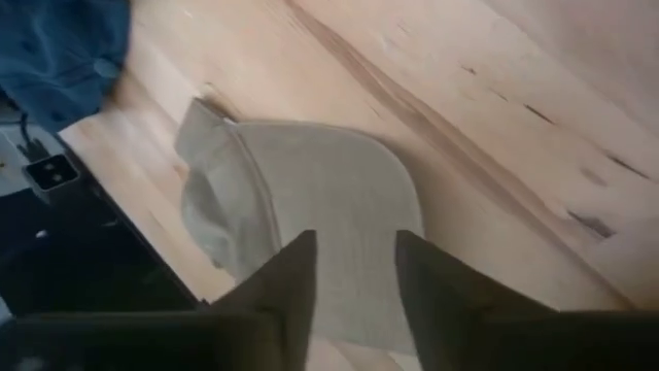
> How far would my fingertips travel in a straight line to get to the hat at pixel x=300, y=221 in inches?
2.9 in.
